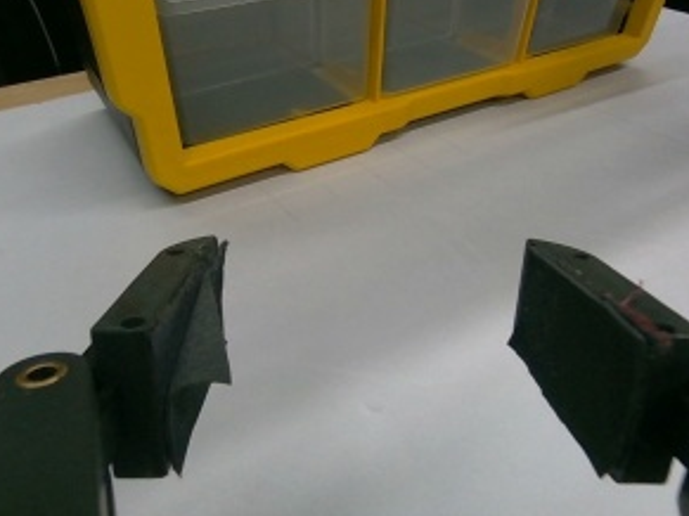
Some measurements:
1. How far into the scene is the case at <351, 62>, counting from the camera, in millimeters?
The depth is 282 mm.
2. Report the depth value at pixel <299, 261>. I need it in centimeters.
About 23.3 cm from the camera.
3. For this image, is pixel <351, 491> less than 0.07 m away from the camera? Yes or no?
No
